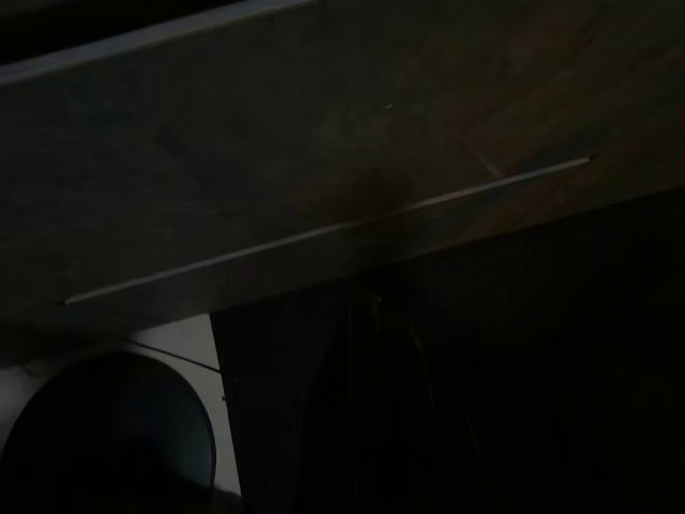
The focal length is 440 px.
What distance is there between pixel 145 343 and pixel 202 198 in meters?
0.500

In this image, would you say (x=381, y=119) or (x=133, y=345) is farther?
(x=133, y=345)

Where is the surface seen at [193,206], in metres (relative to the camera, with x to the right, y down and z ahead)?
(-0.092, -0.028, 0.258)

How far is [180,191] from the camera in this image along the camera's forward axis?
0.236m

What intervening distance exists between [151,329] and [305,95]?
59.4cm

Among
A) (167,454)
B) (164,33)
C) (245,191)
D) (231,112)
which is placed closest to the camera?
(164,33)

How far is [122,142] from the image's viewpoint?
7.06 inches

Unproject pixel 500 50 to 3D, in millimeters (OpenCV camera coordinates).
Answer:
(67, -89, 191)

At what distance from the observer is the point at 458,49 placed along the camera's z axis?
0.598 ft

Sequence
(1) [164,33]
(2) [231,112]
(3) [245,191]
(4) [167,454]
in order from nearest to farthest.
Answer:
(1) [164,33] < (2) [231,112] < (3) [245,191] < (4) [167,454]

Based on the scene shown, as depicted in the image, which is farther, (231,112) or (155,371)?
(155,371)

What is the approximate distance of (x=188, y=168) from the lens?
0.706ft

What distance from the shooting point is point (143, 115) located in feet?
0.545

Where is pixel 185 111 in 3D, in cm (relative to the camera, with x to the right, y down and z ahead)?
(-6.4, -5.6, 17.1)

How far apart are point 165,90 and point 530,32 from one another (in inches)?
5.91

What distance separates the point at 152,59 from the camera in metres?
0.139

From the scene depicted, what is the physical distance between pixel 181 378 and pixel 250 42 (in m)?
0.610

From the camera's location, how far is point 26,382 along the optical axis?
635 millimetres

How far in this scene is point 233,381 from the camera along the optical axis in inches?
25.74

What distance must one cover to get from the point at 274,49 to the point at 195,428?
0.615 metres

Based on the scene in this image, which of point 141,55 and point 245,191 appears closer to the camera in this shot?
point 141,55

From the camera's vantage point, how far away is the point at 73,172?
192 mm

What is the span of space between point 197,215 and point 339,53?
0.151m
